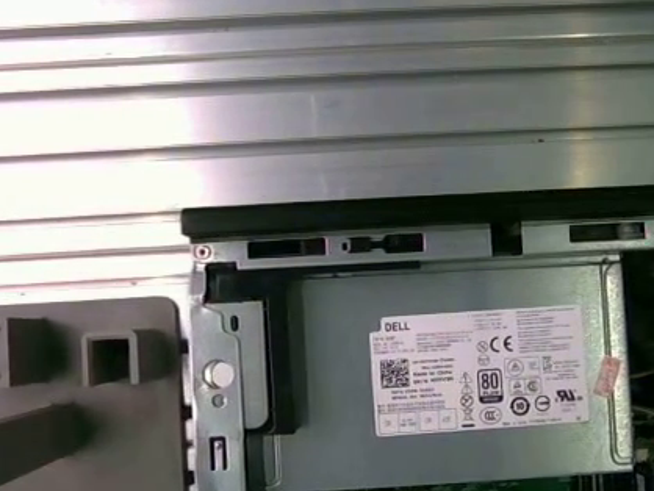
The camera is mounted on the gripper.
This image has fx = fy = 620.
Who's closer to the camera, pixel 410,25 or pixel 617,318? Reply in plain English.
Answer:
Pixel 617,318 is nearer the lens.
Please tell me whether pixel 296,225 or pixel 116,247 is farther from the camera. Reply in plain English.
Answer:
Probably pixel 116,247.
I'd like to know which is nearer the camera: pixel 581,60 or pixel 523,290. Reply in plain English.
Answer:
It's pixel 523,290.
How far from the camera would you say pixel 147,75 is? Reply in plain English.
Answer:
Pixel 147,75 sits about 402 mm away.
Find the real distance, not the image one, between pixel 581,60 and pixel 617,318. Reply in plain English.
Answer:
~233 mm
